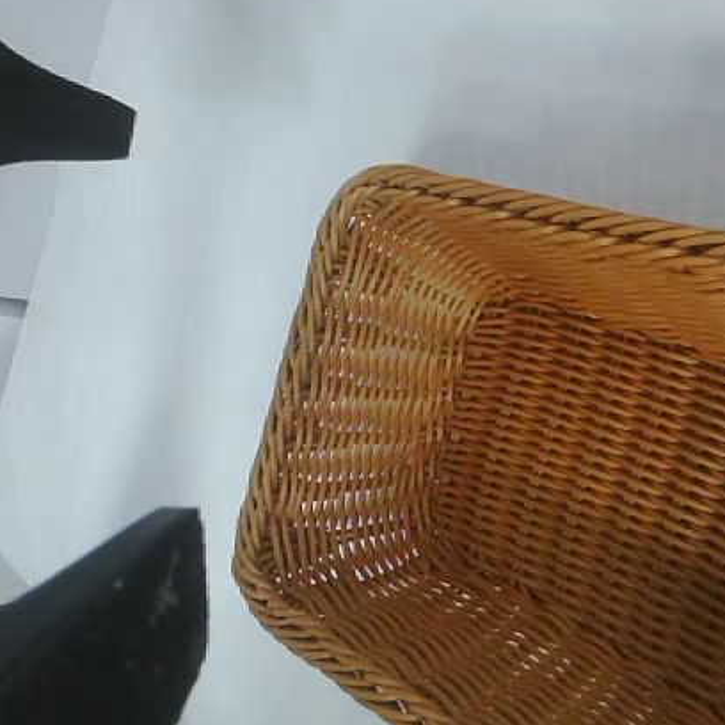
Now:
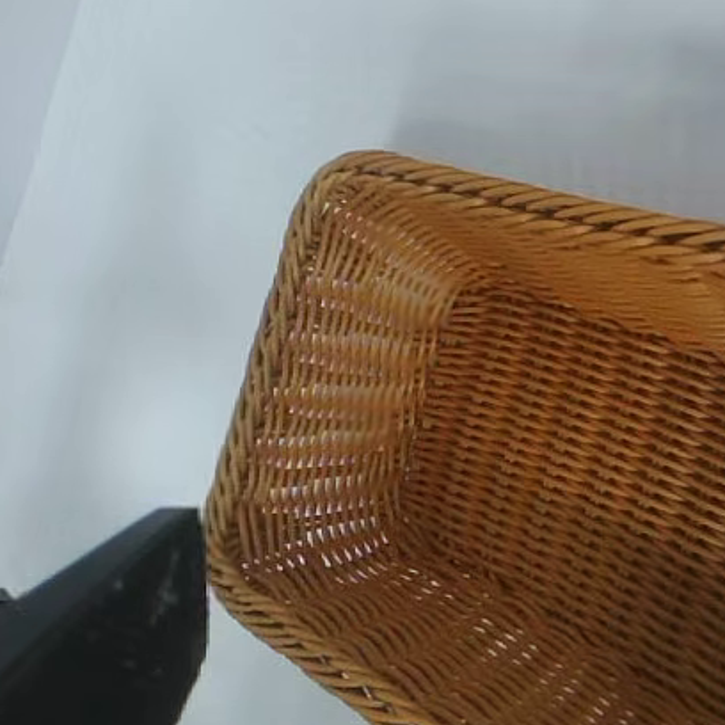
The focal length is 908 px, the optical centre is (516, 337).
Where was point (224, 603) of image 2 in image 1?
[258, 617]
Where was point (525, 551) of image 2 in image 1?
[555, 564]
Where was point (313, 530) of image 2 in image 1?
[345, 543]
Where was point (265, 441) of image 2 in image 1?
[296, 455]
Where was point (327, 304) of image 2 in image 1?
[355, 318]
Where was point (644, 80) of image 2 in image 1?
[667, 90]
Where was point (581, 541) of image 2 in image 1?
[612, 553]
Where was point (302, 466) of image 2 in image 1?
[333, 479]
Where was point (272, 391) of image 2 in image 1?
[302, 405]
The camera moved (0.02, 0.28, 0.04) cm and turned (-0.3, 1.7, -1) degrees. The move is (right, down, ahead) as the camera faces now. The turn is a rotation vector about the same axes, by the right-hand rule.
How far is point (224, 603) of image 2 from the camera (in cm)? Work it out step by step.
In image 1: (258, 617)
Lens distortion: small
With the camera's turn undone = (258, 617) rotated by (0.3, -1.7, 1) degrees = (224, 609)
Parallax in y = 609 - 603 = 6 px, too small to triangulate
Depth: about 35.3 cm
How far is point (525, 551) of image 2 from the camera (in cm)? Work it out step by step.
In image 1: (555, 564)
Lens distortion: small
With the camera's turn undone = (555, 564) rotated by (0.3, -1.7, 1) degrees = (524, 559)
Parallax in y = 559 - 551 = 8 px, too small to triangulate
Depth: about 37.5 cm
